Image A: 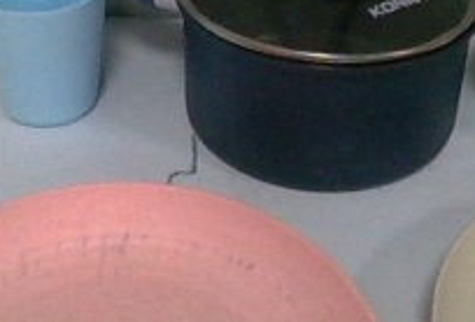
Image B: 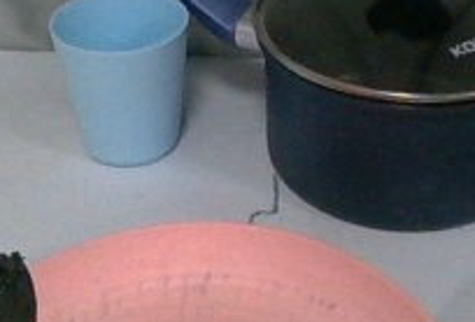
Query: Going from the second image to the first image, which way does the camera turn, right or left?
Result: Right
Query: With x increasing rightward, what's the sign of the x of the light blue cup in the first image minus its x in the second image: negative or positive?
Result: Negative
